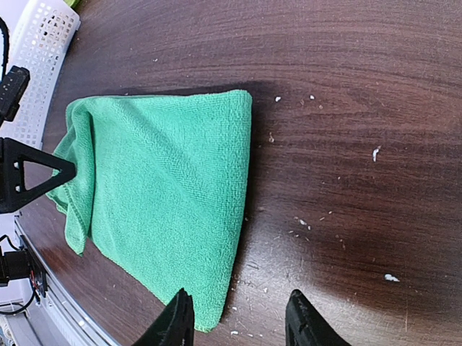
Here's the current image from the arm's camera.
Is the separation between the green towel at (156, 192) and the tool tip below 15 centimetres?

Yes

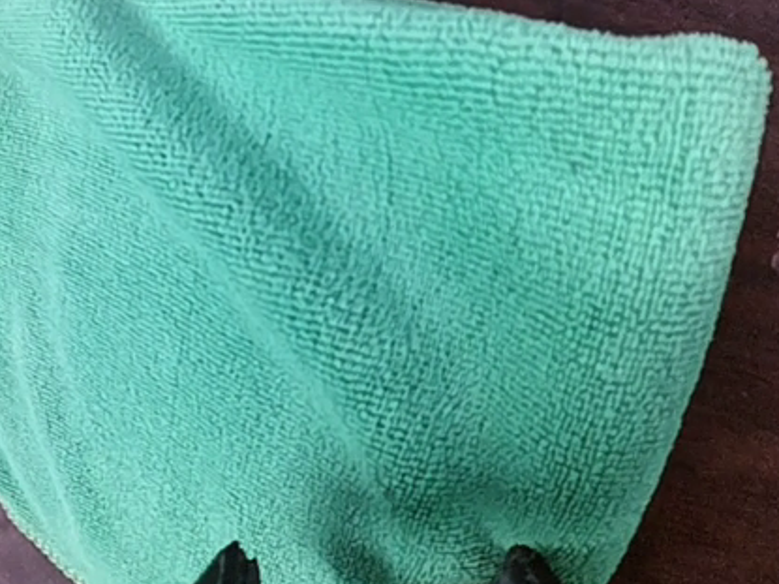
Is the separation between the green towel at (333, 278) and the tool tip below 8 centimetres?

Yes

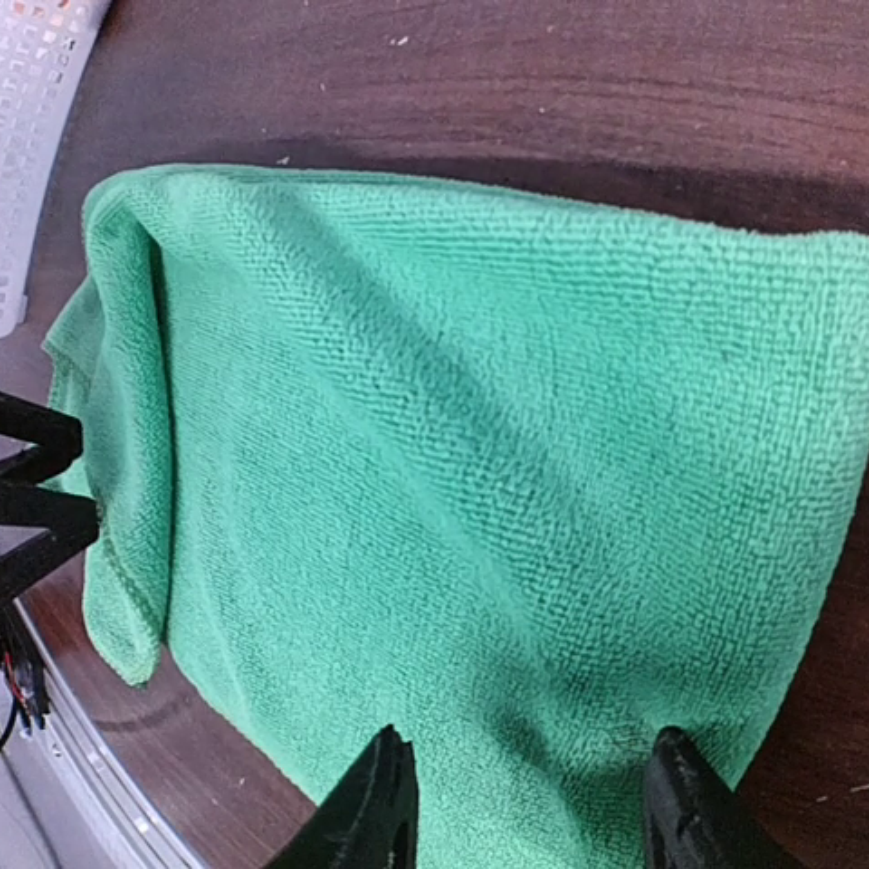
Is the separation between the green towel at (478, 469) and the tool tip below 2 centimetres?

No

